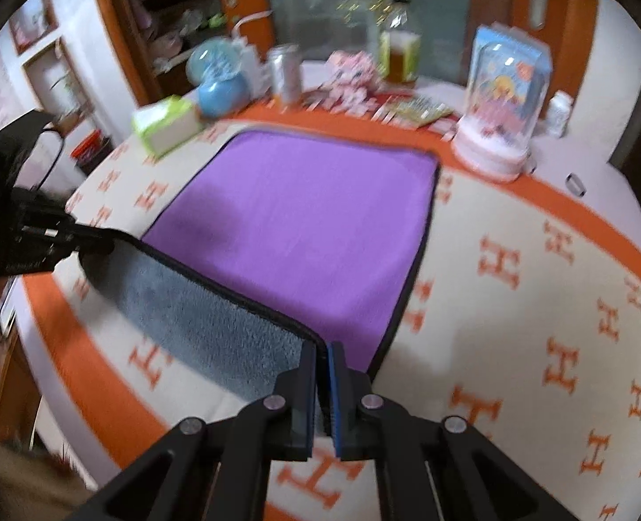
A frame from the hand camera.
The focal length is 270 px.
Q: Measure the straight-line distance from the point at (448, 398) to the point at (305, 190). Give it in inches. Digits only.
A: 9.3
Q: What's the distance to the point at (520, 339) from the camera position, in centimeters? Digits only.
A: 17.9
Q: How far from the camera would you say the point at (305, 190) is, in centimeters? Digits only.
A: 28.1
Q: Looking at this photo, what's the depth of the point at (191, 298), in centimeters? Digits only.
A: 15.0
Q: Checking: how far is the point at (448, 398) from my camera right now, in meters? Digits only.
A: 0.164
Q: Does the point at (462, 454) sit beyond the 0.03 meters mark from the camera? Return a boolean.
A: true
